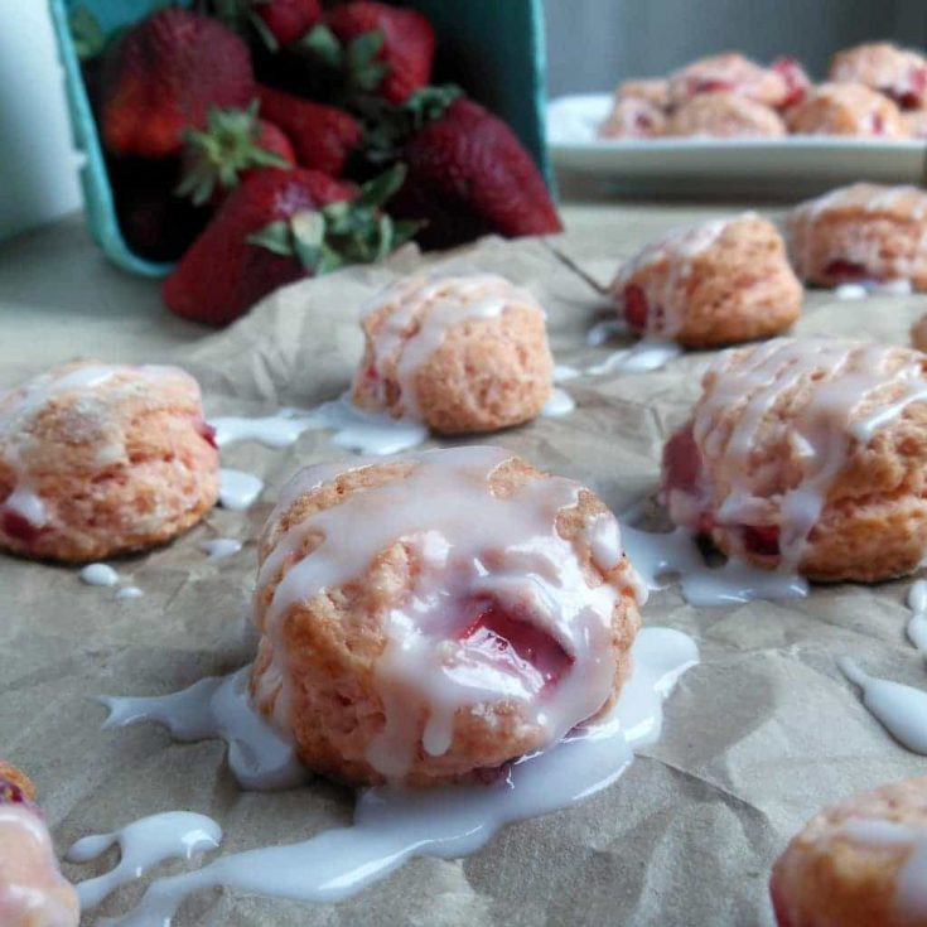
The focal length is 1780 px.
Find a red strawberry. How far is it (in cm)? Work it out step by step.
Location: (280, 239)
Opposite edges: (164, 291), (401, 180)
Size in the image = √((401 − 164)² + (291 − 180)²) = 262 px
True size ≈ 5.3 cm
Depth = focal length × true size ÷ size in the image = 1780 × 5.3 ÷ 262 = 36.0 cm
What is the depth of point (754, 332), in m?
0.336
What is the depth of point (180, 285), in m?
0.369
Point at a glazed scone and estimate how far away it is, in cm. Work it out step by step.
Location: (437, 613)
Opposite edges: (259, 647), (637, 583)
Size in the image = √((637 − 259)² + (647 − 583)²) = 383 px
True size ≈ 4.4 cm
Depth = focal length × true size ÷ size in the image = 1780 × 4.4 ÷ 383 = 20.4 cm
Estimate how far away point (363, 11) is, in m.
0.402
